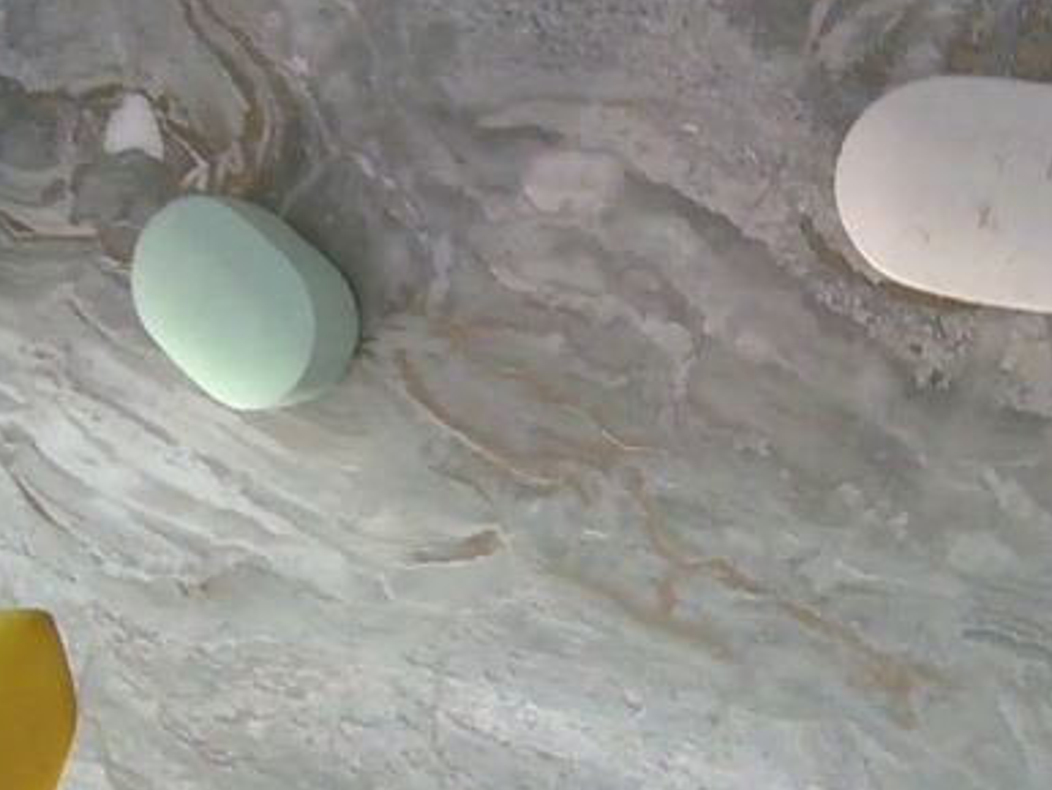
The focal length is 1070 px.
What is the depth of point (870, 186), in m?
0.200
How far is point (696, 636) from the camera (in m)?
0.235
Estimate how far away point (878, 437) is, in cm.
22.2
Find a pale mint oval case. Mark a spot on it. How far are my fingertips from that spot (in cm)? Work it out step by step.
Where the fingertips would meet: at (596, 654), depth ≈ 9.3 cm
Pale mint oval case: at (249, 311), depth ≈ 25.0 cm
Ahead = object depth - fingertip depth = 25.0 - 9.3 = 15.7 cm
Right of the fingertips ≈ -8.0 cm
Down from the fingertips ≈ -2.1 cm
Straight-line distance = √(ahead² + right² + down²) = √(15.7² + (-8.0)² + (-2.1)²) = 17.7 cm
